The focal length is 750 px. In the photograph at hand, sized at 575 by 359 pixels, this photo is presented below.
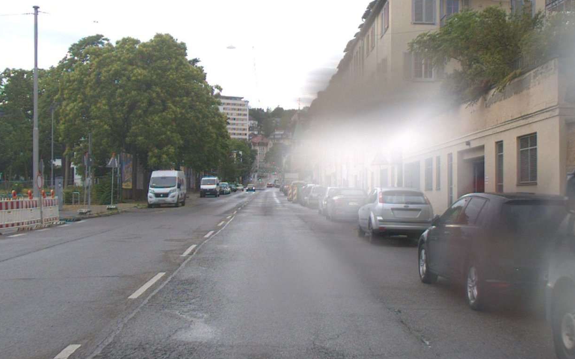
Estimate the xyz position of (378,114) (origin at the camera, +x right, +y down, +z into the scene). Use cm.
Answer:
(625, -429, 5179)

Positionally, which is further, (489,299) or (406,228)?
(406,228)

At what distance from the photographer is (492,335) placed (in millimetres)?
7914

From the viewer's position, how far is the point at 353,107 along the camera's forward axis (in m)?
68.1

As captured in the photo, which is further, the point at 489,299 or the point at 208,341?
the point at 489,299

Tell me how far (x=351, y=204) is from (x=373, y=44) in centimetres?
2543

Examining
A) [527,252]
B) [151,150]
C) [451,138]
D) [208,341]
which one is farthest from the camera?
[151,150]

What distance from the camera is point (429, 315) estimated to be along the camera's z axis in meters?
8.86

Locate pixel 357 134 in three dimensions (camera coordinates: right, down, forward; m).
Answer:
(5.77, -3.54, 62.39)

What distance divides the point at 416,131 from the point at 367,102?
1931cm

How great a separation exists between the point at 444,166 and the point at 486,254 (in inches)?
916

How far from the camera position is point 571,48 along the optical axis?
762 inches

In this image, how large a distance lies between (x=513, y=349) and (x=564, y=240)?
113cm

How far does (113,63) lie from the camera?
185ft

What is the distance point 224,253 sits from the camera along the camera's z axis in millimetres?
16360

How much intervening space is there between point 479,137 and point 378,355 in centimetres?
2094

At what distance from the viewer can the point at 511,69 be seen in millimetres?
23560

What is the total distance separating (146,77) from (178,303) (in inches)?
1841

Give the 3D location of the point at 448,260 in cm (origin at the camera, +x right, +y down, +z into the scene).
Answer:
(235, 113, 1101)

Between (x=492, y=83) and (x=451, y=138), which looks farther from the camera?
(x=451, y=138)

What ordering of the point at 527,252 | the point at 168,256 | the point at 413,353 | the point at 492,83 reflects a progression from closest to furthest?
the point at 413,353 < the point at 527,252 < the point at 168,256 < the point at 492,83

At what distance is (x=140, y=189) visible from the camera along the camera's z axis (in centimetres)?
6310

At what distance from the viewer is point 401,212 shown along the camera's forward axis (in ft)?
65.7
